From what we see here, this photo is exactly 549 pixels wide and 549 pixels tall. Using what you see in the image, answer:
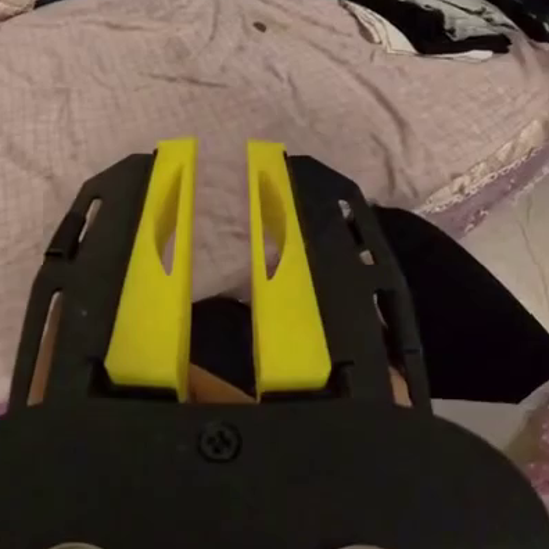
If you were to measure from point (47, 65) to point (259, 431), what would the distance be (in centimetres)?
88.7

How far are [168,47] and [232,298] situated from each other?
571mm

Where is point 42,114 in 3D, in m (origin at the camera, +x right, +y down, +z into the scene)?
(-0.433, -0.274, 0.598)

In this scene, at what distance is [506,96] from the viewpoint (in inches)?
30.57

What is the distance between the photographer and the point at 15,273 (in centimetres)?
47.3

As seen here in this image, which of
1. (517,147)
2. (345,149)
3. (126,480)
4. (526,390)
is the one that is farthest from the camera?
(517,147)

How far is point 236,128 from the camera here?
0.626 meters

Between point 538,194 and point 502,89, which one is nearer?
point 502,89

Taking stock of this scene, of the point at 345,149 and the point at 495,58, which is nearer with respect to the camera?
the point at 345,149

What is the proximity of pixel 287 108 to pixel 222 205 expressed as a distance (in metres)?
0.240

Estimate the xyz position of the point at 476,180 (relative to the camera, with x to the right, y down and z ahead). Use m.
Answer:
(0.412, -0.163, 0.728)

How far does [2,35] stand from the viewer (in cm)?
67.2

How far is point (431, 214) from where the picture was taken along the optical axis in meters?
0.697

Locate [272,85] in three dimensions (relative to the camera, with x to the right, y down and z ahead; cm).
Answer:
(0.1, -35.4, 68.1)

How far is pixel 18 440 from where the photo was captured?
0.054 meters

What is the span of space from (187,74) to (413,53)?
524mm

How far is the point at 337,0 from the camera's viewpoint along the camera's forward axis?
2.872 feet

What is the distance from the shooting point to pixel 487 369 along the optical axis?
0.512m

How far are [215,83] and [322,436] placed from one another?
0.733 meters

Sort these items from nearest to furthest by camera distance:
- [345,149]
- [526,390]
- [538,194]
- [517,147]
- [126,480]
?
1. [126,480]
2. [526,390]
3. [345,149]
4. [517,147]
5. [538,194]

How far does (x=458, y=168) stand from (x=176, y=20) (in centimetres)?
71.2

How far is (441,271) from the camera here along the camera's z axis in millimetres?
535

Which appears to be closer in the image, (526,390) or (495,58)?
(526,390)
